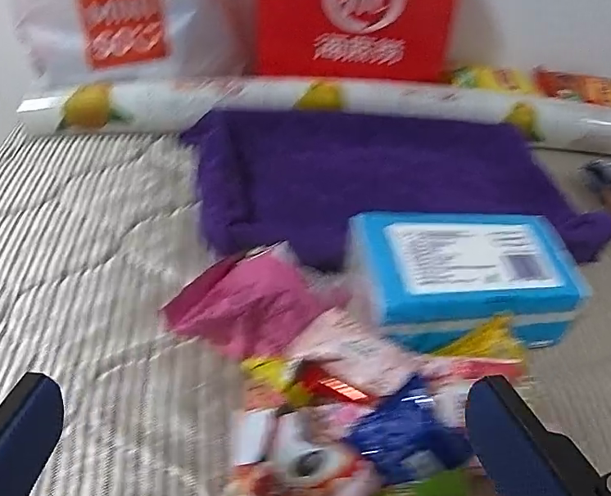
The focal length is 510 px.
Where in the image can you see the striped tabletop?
(77, 242)

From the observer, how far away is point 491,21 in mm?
648

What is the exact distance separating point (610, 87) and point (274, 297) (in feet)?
2.290

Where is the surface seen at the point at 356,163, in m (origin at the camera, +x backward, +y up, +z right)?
(-0.505, 0.086, 0.053)

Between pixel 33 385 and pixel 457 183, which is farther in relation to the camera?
pixel 457 183

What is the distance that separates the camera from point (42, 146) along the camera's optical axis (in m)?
0.487

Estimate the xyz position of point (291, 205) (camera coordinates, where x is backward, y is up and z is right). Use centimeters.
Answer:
(-44.0, 3.7, -1.2)

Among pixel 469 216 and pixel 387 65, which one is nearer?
pixel 469 216

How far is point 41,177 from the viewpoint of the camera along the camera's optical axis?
445 mm

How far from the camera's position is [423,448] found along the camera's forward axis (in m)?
0.232

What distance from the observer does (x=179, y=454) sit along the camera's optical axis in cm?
25.7

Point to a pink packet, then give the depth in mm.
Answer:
(240, 298), 283 mm

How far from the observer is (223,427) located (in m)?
0.274

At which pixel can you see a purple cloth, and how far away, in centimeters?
[371,167], 50.2 centimeters

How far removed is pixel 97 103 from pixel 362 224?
315 mm

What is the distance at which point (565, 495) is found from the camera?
0.069m

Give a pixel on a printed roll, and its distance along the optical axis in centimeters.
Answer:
[338,97], 51.4 centimeters

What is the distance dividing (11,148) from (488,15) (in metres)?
0.656

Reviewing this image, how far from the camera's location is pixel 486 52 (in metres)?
0.679

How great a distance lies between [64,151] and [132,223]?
0.510 ft

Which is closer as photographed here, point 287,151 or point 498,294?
point 498,294
